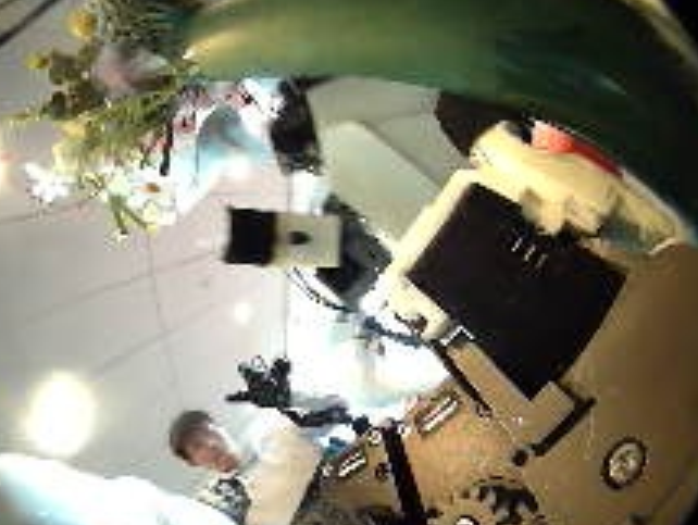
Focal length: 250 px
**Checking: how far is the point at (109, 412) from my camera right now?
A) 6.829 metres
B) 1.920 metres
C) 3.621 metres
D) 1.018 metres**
D

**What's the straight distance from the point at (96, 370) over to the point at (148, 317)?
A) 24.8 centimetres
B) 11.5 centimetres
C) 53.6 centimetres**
C

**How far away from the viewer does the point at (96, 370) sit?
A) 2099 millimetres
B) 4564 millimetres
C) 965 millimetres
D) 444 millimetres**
C

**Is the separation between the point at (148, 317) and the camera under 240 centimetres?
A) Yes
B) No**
A

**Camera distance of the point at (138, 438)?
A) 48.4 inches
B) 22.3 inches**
A

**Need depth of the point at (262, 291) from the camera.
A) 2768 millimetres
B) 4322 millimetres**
A

